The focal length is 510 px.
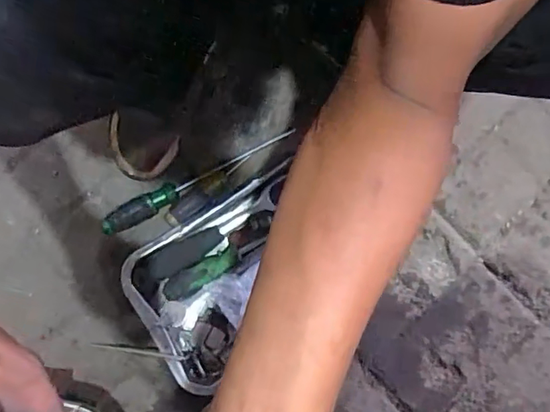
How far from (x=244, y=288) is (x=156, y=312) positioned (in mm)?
121

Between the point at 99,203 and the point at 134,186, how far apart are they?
0.053 m

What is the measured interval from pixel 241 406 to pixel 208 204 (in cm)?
44.0

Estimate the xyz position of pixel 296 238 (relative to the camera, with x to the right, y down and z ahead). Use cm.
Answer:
(1.2, 1.9, 29.7)

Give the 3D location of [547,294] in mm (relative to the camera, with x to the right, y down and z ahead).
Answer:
(365, 119, 690)

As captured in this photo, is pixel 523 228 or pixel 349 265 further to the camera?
pixel 523 228

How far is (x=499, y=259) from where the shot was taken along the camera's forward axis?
69.7 cm

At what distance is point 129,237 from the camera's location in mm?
697

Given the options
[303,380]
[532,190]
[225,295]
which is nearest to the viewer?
[303,380]

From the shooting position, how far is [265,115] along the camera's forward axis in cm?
73.1

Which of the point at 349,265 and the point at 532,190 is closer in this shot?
the point at 349,265

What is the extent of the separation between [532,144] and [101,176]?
60.8 cm

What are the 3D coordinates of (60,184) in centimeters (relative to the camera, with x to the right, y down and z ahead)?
(-29.8, -3.0, 71.4)

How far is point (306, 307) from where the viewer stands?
27.4 cm

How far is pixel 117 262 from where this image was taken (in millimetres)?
709

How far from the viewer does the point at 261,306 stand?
11.33 inches

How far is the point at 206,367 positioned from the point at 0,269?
31.5cm

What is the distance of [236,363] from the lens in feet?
0.909

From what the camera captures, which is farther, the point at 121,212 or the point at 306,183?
the point at 121,212

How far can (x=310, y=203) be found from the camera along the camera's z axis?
30.4 cm

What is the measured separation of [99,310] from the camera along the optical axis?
695 mm

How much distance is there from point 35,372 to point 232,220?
44.8 centimetres

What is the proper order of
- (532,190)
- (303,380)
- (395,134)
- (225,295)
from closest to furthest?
(303,380), (395,134), (225,295), (532,190)
